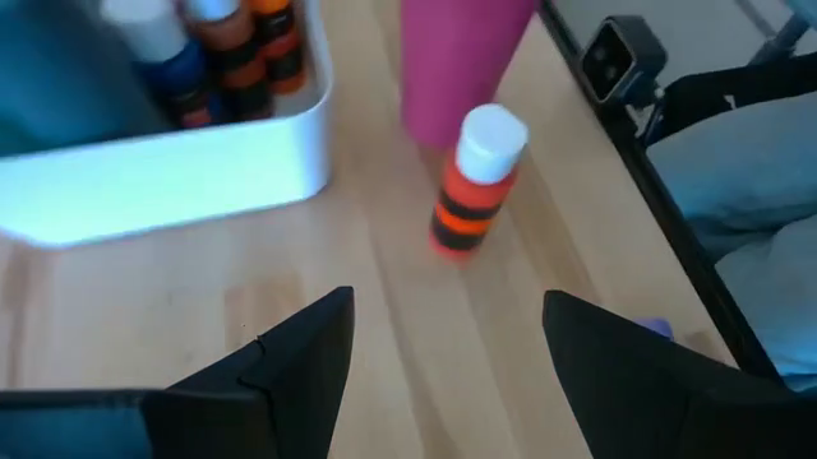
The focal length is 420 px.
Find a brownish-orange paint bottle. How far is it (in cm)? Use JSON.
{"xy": [276, 36], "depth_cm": 24.7}
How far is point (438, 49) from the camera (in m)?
0.209
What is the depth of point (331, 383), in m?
0.087
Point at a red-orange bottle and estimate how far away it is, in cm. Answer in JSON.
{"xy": [480, 166], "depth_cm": 17.0}
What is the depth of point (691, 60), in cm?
154.3
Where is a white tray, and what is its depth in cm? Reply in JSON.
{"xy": [97, 191], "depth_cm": 19.6}
